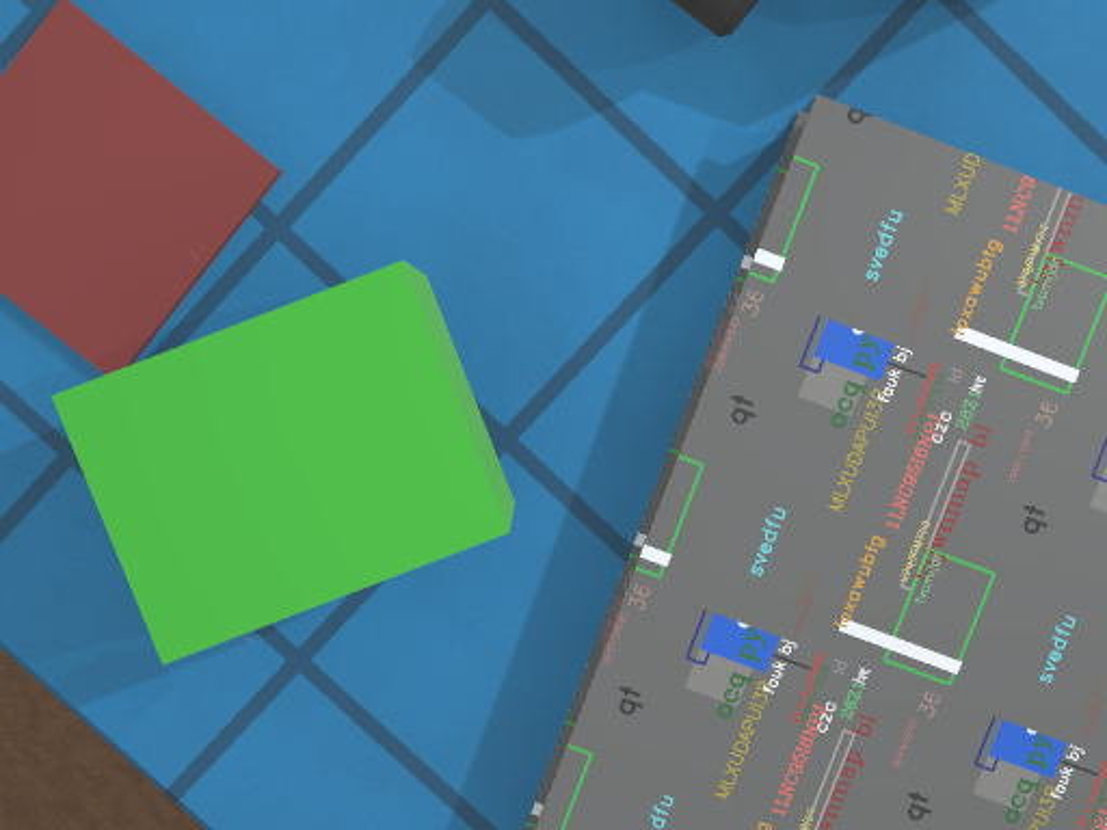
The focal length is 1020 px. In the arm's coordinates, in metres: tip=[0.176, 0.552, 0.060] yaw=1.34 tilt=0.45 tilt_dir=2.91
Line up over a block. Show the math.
Block: at (288, 459)
Spot straight below the gripper: (546, 481)
Offset right in the image ≈ -0.038 m
Offset up in the image ≈ 0.008 m
Image right, in the arm's axes = (cos(yaw), sin(yaw)) = (cos(1.34), sin(1.34)) = (0.229, 0.973)
Image up, in the arm's axes = (-sin(yaw), cos(yaw)) = (-0.973, 0.229)
Move = offset right × image right + offset up × image up = -0.038 × (0.229, 0.973) + 0.008 × (-0.973, 0.229) = (-0.016, -0.035) m
New position = tip + move = (0.176, 0.552) + (-0.016, -0.035) = (0.160, 0.517) m
Distance to move = √((-0.016)² + (-0.035)²) = 0.038 m
Lined up already (within 0.02 m)? 0.038 ≥ 0.02, so no
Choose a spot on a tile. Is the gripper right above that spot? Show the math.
Tile: at (111, 189)
Spot straight below the gripper: (546, 481)
Offset right in the image ≈ -0.073 m
Offset up in the image ≈ 0.051 m
Image right, in the arm's axes = (cos(yaw), sin(yaw)) = (cos(1.34), sin(1.34)) = (0.229, 0.973)
Image up, in the arm's axes = (-sin(yaw), cos(yaw)) = (-0.973, 0.229)
Move = offset right × image right + offset up × image up = -0.073 × (0.229, 0.973) + 0.051 × (-0.973, 0.229) = (-0.066, -0.059) m
New position = tip + move = (0.176, 0.552) + (-0.066, -0.059) = (0.110, 0.493) m
Distance to move = √((-0.066)² + (-0.059)²) = 0.089 m
Lined up (within 0.02 m)? 0.089 ≥ 0.02, so no
